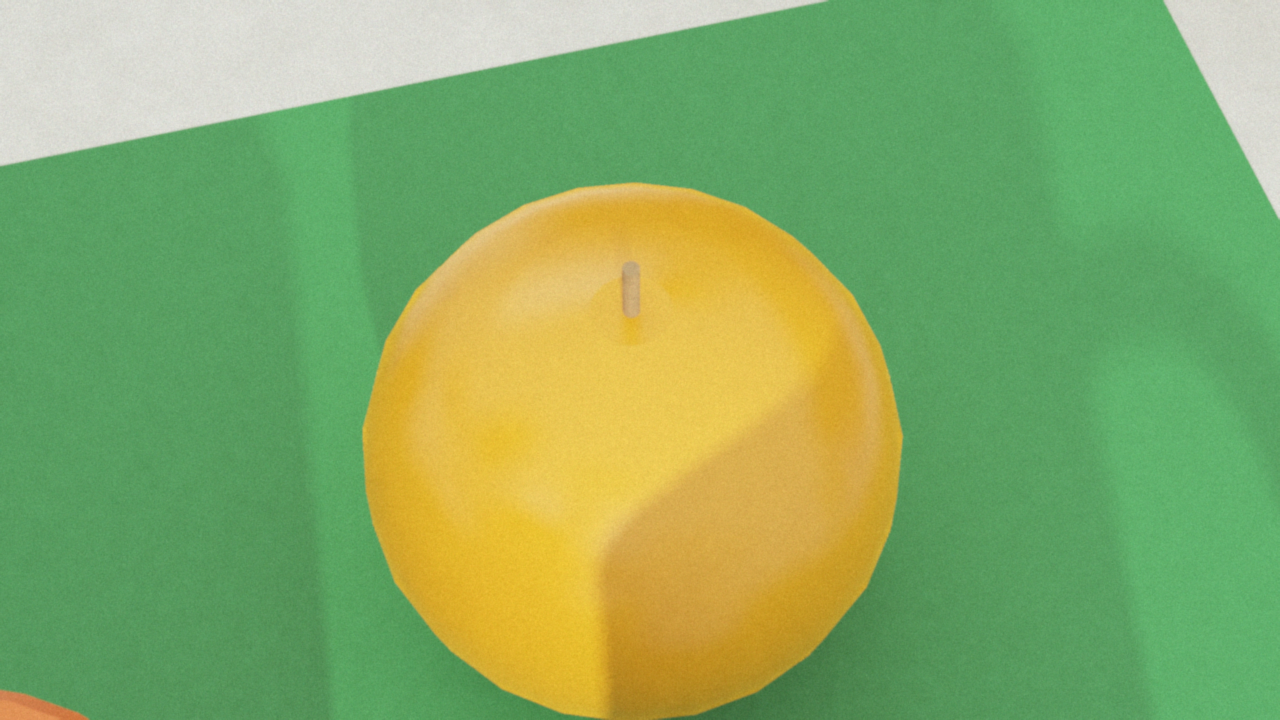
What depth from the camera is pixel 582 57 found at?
43.9 centimetres

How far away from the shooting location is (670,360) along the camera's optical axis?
12.14 inches

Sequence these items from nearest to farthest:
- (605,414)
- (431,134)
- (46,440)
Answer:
(605,414)
(46,440)
(431,134)

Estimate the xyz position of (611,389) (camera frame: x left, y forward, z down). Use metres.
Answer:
(0.004, 0.307, 0.004)

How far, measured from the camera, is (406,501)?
0.319 meters

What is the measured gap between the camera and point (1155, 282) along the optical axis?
0.409m

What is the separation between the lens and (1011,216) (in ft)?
1.369

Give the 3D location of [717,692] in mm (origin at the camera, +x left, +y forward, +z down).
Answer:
(-11, 326, 49)

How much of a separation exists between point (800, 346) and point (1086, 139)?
0.442 feet

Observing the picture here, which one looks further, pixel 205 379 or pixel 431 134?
pixel 431 134

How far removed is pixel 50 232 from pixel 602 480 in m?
0.159

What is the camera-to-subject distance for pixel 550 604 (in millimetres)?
310

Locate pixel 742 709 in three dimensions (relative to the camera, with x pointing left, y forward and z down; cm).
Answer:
(-1.7, 36.2, 5.7)

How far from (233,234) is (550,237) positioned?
4.39 inches

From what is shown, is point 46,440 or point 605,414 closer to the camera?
point 605,414

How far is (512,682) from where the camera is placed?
328 mm

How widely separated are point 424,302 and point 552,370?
30mm

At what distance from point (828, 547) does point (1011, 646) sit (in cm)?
6.6

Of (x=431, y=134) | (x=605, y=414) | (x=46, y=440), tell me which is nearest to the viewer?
(x=605, y=414)

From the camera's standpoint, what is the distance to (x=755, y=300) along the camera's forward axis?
1.038ft

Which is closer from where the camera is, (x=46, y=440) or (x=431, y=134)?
(x=46, y=440)

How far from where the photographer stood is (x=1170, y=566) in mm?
376

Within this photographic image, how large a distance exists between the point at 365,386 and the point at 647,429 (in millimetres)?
105
